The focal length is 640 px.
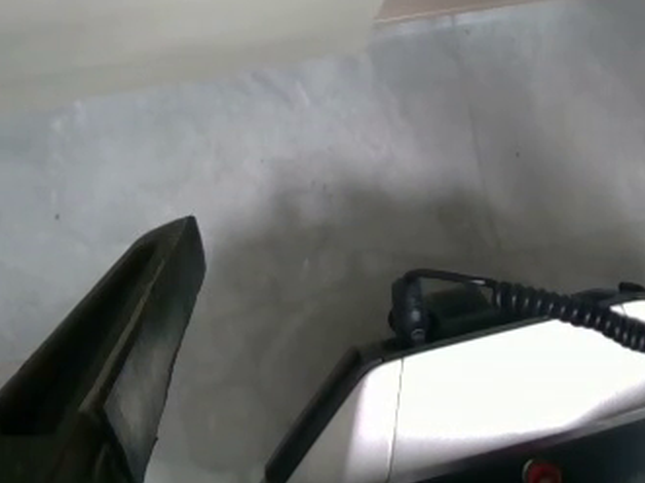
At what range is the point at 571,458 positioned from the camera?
467 millimetres

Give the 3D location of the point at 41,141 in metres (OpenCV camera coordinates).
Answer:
(-0.272, -0.097, 0.661)

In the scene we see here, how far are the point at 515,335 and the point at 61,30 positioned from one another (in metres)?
0.34

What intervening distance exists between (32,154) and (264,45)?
11.96 inches

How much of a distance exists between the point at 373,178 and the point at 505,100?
0.17 m

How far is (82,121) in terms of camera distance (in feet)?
2.18

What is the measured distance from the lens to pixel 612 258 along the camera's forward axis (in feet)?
2.30

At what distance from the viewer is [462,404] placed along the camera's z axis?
45.7 centimetres

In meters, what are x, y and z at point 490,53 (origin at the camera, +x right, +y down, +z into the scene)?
(0.183, -0.205, 0.688)

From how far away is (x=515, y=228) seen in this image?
2.286ft

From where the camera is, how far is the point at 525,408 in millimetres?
461

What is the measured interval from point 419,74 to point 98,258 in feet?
1.26

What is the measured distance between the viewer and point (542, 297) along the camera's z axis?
45.6 centimetres

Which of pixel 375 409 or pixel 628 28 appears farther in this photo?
pixel 628 28

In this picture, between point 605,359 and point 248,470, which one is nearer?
point 605,359

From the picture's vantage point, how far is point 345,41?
0.53 m

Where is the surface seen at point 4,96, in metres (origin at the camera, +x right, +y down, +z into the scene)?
(-0.211, -0.097, 0.457)

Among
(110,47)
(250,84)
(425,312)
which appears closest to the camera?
(110,47)

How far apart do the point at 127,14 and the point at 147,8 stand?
1.1 centimetres

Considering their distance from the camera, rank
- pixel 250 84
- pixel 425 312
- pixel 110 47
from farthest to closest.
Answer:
pixel 250 84
pixel 425 312
pixel 110 47

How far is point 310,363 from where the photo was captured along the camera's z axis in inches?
27.22

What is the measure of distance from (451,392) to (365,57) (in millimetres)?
381

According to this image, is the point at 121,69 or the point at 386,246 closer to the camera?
the point at 121,69
